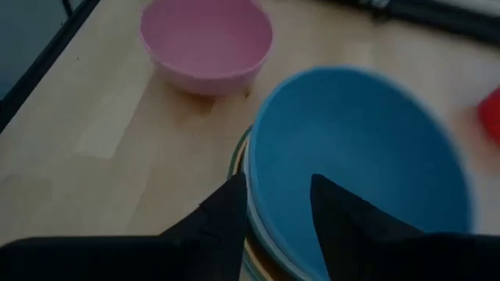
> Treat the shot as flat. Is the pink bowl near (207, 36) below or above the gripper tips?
above
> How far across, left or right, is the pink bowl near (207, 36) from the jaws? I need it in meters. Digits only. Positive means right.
-0.072
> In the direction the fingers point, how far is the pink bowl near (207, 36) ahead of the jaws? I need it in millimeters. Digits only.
273
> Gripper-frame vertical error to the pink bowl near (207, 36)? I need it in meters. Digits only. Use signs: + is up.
0.069
